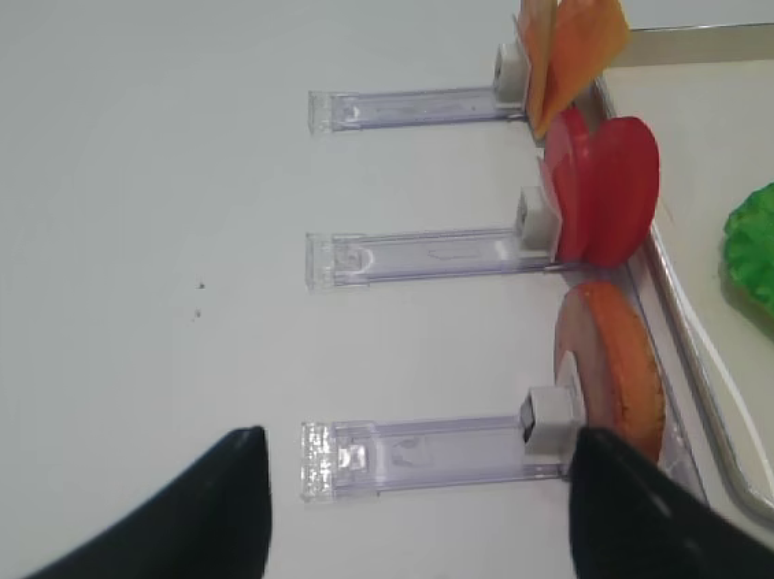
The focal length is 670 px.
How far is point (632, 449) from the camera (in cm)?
10.6
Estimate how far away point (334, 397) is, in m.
0.352
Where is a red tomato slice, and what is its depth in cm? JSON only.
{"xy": [625, 153], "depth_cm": 34.9}
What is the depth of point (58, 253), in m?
0.412
